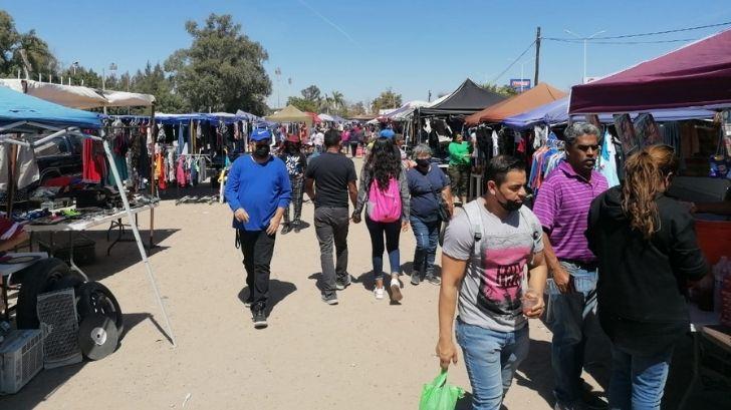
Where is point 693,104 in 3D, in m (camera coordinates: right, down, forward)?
(2.07, -0.64, 3.30)

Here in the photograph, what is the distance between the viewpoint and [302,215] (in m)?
12.2

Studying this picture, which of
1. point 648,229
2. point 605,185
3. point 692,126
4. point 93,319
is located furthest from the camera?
point 692,126

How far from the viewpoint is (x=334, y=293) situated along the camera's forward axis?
582 cm

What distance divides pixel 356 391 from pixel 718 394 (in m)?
2.57

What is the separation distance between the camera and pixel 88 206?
7465mm

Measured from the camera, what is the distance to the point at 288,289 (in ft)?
20.9

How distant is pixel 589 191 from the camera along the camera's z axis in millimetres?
3352

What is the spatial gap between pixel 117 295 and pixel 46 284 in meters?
1.90

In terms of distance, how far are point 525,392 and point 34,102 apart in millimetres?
4699

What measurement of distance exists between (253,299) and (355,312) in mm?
1072

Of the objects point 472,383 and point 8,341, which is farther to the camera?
point 8,341

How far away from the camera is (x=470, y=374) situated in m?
2.63

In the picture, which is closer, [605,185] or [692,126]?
[605,185]

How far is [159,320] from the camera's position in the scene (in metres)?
5.31

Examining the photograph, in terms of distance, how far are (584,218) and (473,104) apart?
12268mm

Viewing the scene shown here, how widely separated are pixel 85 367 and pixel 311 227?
6.55m

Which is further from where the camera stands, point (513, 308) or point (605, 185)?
point (605, 185)

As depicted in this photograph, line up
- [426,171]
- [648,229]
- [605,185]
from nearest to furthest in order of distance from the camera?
[648,229] → [605,185] → [426,171]

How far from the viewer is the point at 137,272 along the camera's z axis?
7172 mm

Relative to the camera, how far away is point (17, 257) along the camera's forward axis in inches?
183

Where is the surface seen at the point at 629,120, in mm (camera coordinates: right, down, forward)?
(2598, -831, 5148)

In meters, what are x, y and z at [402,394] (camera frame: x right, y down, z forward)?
(0.27, 1.39, 3.82)
